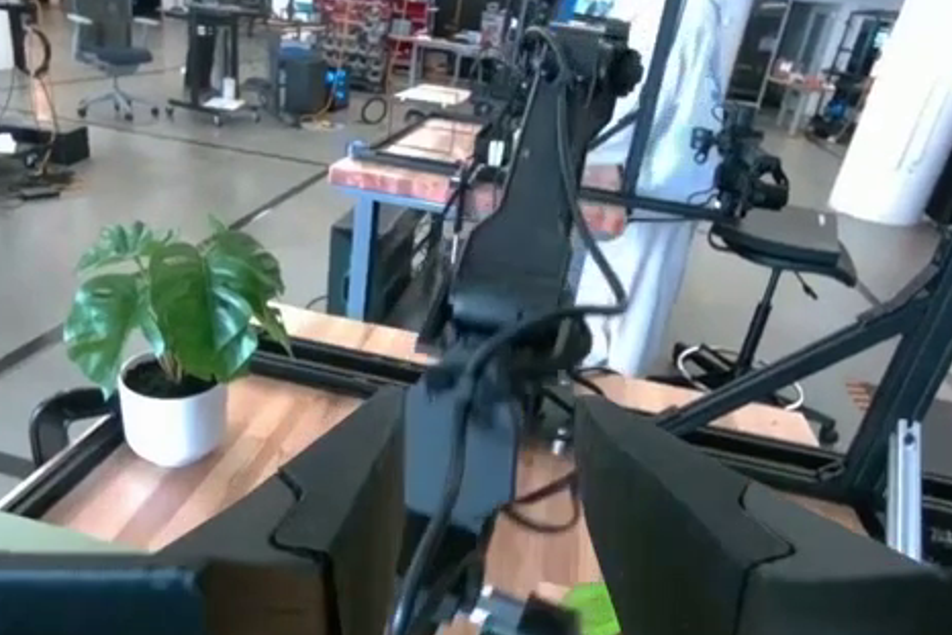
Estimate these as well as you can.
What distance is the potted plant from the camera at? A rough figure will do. 20 in
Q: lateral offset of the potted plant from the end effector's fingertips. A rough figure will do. left 8 in
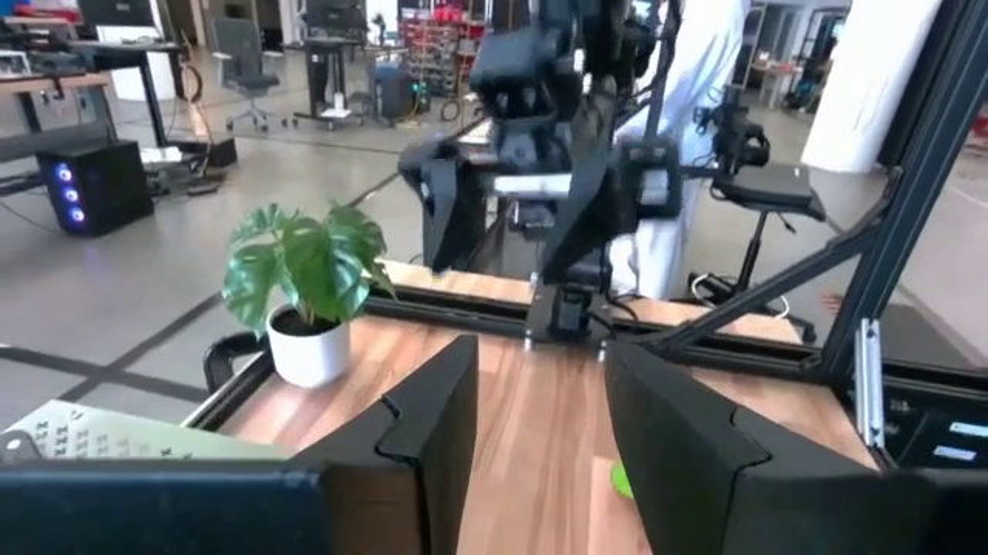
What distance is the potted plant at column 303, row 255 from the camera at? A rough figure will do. 20 in
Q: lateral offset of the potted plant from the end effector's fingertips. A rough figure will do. left 8 in
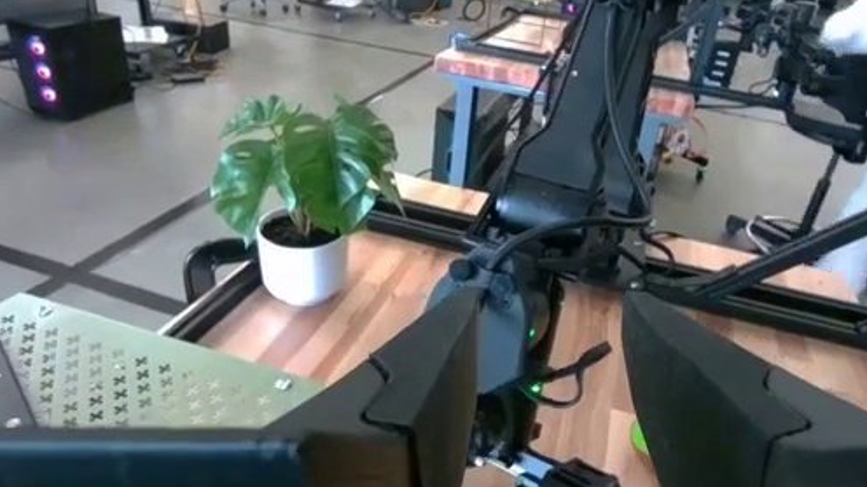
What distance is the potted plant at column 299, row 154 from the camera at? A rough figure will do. 20 in
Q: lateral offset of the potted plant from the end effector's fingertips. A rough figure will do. left 7 in
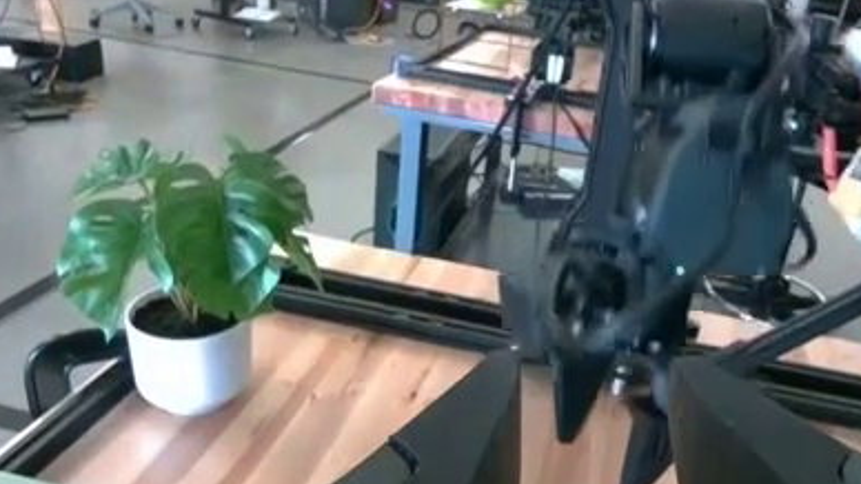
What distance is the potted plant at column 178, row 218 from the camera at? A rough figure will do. 19 in
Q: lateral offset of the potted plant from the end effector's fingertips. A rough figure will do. left 10 in
